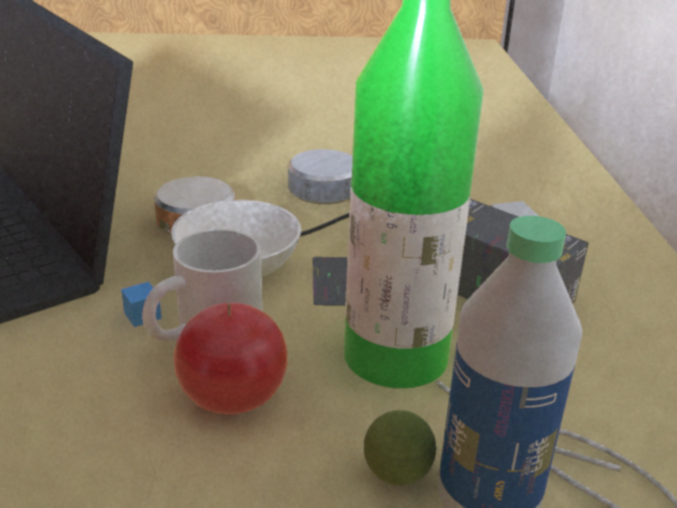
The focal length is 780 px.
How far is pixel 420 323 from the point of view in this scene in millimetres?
583

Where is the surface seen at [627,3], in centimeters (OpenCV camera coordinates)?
(46.1, -40.0, 123.7)

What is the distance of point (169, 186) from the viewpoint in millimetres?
833

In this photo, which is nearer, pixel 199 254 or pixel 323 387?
pixel 323 387

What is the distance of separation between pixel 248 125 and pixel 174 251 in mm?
498

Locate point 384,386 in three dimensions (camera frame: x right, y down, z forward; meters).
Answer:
(0.036, 0.105, 0.615)

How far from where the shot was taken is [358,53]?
1.408 metres

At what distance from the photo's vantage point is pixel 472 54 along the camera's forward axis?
1427mm

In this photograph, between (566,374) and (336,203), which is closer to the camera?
(566,374)

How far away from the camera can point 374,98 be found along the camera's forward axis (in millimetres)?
507

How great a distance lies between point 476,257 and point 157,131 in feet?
1.781

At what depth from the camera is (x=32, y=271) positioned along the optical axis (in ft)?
2.363

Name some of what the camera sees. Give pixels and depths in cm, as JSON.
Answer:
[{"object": "can", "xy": [320, 176], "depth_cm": 86.8}, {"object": "mug", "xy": [208, 283], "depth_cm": 60.3}, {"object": "bottle", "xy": [511, 376], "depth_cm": 43.1}, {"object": "laptop", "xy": [18, 197], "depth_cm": 85.1}]

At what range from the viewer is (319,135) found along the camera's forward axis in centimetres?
106.5

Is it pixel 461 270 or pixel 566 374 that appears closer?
pixel 566 374

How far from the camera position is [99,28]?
1471 millimetres

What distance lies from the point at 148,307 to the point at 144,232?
0.775 feet

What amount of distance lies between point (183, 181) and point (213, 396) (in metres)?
0.358
